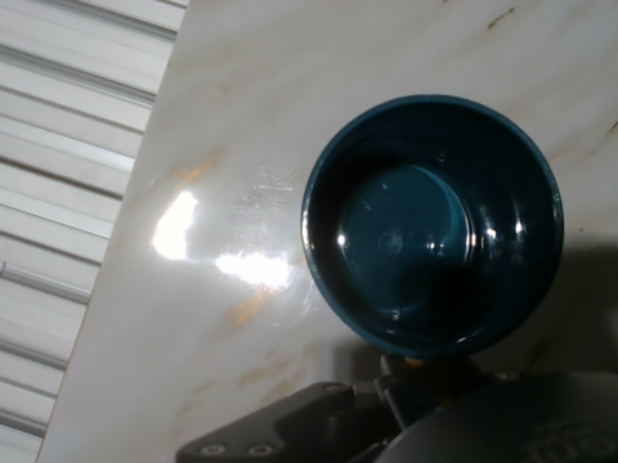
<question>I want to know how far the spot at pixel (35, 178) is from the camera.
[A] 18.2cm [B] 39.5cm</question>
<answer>B</answer>
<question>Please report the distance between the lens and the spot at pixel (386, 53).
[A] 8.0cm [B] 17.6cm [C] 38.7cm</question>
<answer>C</answer>
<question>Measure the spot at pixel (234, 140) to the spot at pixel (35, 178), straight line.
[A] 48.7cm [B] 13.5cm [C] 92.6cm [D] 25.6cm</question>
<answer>B</answer>
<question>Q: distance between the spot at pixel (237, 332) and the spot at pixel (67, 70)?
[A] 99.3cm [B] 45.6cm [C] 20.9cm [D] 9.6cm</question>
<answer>C</answer>
